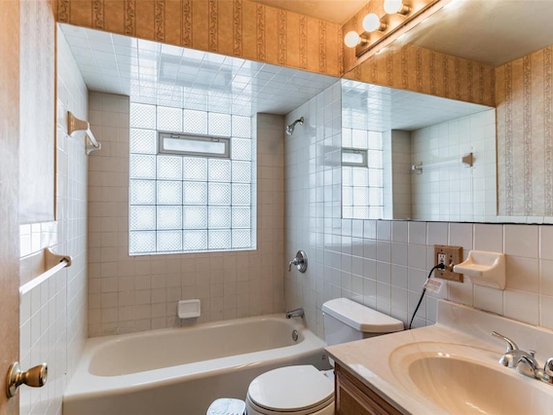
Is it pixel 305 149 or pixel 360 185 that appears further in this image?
pixel 305 149

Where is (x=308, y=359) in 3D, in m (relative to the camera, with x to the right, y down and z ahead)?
(0.21, 0.98, 1.99)

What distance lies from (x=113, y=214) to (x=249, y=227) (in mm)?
1118

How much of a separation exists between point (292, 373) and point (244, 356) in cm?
51

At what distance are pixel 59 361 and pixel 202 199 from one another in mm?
1519

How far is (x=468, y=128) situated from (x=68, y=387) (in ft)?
7.51

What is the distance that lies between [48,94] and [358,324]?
1726 mm

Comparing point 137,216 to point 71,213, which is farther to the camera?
point 137,216

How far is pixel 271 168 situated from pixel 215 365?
1657 millimetres

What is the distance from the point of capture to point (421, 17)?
1.41 meters

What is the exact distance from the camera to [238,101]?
8.18ft

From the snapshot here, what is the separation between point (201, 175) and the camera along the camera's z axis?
275 centimetres

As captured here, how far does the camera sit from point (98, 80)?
6.89 ft

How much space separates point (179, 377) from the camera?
1.71 meters

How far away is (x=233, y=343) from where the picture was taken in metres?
2.55

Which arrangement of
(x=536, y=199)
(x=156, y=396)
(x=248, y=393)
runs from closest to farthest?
(x=536, y=199), (x=248, y=393), (x=156, y=396)

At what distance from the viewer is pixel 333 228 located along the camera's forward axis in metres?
2.08

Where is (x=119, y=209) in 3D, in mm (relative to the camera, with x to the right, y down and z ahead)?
(-1186, 18, 2368)

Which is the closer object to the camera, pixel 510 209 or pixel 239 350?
pixel 510 209

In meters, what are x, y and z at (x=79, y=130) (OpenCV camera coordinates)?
(-1.06, -0.42, 1.69)

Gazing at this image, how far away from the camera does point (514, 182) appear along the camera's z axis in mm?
1036

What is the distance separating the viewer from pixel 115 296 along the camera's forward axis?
7.69 ft

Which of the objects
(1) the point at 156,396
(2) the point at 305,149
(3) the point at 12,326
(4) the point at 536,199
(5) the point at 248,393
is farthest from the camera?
(2) the point at 305,149
